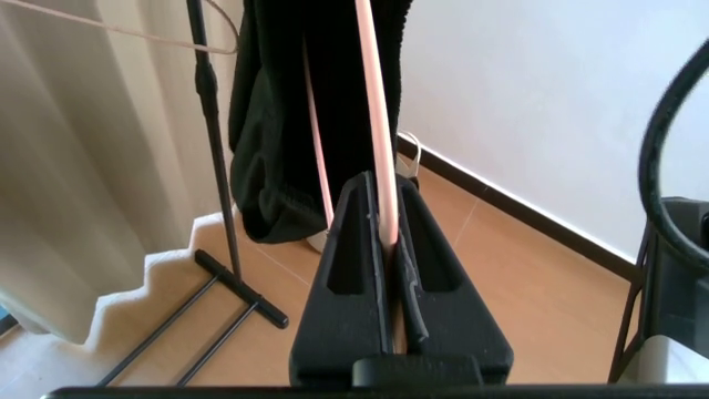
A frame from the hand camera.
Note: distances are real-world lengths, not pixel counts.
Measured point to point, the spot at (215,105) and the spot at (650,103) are 1215 mm apart.
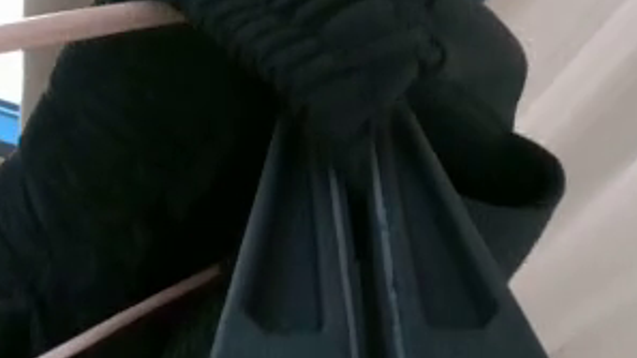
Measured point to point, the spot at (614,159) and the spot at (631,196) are 99 mm apart.
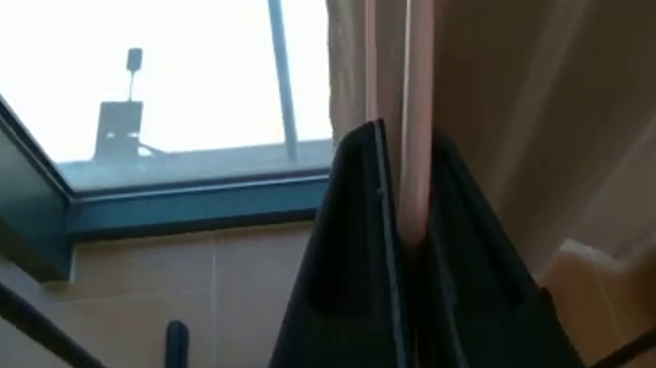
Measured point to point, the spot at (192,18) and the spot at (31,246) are 567 mm apart.
